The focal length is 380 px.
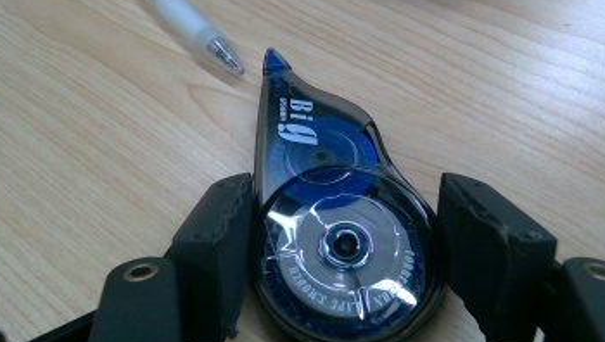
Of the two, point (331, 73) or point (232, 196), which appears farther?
point (331, 73)

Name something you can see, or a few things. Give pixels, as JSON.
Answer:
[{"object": "clear pen", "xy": [184, 21]}]

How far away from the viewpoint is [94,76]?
14.8 cm

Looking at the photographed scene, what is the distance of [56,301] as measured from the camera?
0.337ft

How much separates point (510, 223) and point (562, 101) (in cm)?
9.4

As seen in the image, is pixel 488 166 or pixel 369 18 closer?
pixel 488 166

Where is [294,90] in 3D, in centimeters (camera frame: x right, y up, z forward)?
(-0.2, 2.3, 10.9)

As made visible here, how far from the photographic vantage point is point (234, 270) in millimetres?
75

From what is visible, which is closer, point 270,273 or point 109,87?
point 270,273

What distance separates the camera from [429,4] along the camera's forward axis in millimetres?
165

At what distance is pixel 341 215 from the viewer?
3.27 inches

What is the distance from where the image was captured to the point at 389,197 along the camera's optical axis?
8.4 centimetres

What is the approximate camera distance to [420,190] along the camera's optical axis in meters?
0.116

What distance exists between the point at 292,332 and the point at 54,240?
80 mm

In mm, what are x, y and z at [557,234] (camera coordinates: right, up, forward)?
(75, -19, 107)

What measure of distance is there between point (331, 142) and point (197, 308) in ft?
0.169

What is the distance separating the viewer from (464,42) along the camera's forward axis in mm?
151

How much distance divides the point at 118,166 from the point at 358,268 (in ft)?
0.292
